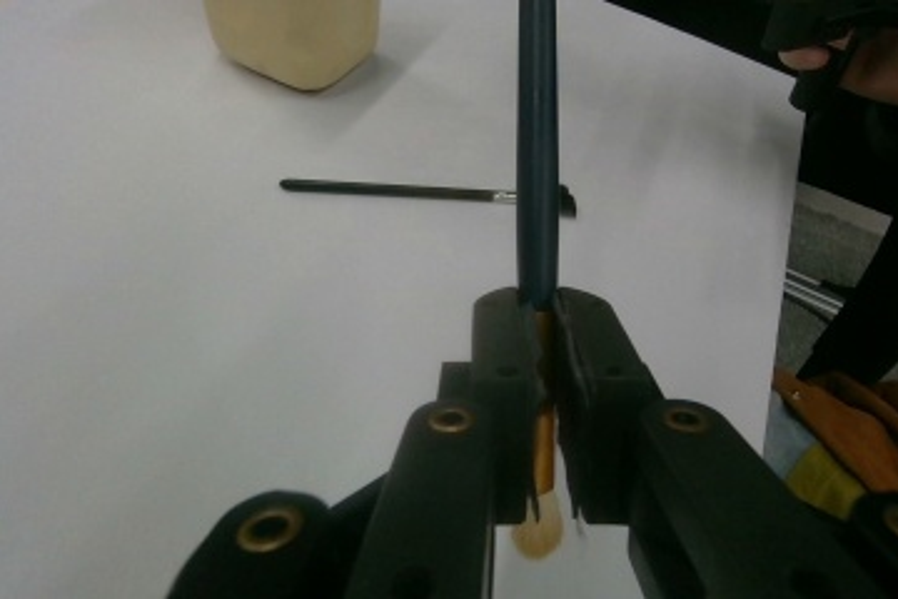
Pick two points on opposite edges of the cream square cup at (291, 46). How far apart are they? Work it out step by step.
True span ≈ 9.3 cm
Opposite edges: (218, 46), (375, 46)
Apparent span = 375 - 218 = 157 px
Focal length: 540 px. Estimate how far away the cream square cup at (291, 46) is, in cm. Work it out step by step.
Depth = focal length × true span / apparent span = 540 × 9.3 / 157 = 32.0 cm
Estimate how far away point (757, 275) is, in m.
0.318
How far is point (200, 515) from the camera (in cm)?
18.5
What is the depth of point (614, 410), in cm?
7.7
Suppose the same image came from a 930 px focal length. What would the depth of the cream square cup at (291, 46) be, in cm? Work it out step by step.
Depth = focal length × true span / apparent span = 930 × 9.3 / 157 = 55.1 cm
